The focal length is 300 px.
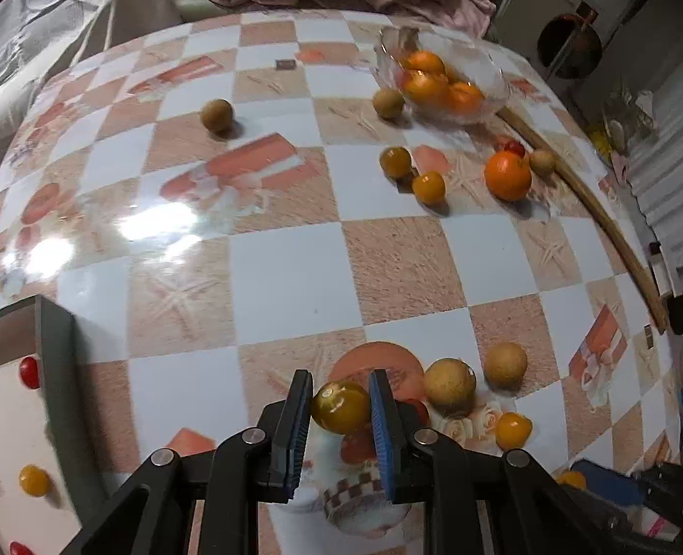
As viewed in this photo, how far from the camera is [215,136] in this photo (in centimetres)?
19.3

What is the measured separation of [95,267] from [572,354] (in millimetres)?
333

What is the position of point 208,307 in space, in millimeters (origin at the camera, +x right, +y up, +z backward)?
(-70, -15, -149)

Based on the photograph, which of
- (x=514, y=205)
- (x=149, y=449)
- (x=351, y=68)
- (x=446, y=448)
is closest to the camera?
(x=446, y=448)

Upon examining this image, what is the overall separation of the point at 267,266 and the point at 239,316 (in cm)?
3.1

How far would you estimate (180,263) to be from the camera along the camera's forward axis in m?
0.155

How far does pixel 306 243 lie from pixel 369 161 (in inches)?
3.14

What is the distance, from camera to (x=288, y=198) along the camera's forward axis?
0.180 m

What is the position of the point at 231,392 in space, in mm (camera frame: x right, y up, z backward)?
(-55, -56, -135)

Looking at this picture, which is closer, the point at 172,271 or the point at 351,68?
the point at 172,271

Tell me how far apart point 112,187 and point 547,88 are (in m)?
0.570

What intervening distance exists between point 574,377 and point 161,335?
270 millimetres

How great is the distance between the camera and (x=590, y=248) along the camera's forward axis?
0.697 ft

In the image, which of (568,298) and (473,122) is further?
(473,122)

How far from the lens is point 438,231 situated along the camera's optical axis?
0.612 ft

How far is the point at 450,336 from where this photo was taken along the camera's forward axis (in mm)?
162

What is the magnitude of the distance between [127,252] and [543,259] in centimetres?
28.9

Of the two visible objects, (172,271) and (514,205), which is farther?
(514,205)

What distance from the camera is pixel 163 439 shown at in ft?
0.391

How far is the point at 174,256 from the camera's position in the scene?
0.512 ft

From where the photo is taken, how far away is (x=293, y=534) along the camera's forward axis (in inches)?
4.36

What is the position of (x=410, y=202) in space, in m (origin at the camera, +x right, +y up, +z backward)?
(0.045, 0.050, -0.192)

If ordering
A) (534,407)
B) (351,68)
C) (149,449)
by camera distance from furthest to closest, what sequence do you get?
1. (351,68)
2. (534,407)
3. (149,449)
